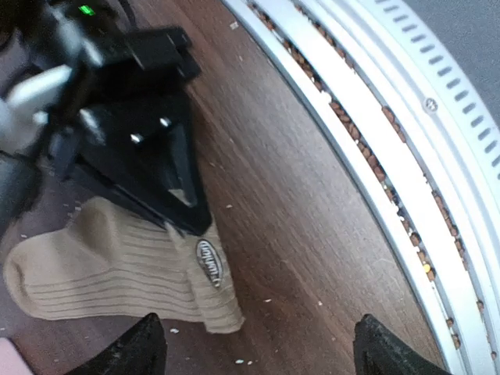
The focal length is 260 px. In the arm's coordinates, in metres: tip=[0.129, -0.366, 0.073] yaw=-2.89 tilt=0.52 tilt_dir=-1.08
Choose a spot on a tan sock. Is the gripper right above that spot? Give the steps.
Tan sock: at (113, 263)
Where the gripper would land: (273, 288)
Error right in the image ≈ -0.117 m
Error up in the image ≈ 0.008 m
Image right, in the arm's axes = (cos(yaw), sin(yaw)) = (cos(-2.89), sin(-2.89)) = (-0.969, -0.249)
Image up, in the arm's axes = (-sin(yaw), cos(yaw)) = (0.249, -0.969)
Move = error right × image right + error up × image up = -0.117 × (-0.969, -0.249) + 0.008 × (0.249, -0.969) = (0.115, 0.021) m
Goal = tip + move = (0.129, -0.366) + (0.115, 0.021) = (0.244, -0.345) m
Distance to move = √(0.115² + 0.021²) = 0.117 m
Lined up (within 0.02 m)? 0.117 ≥ 0.02, so no
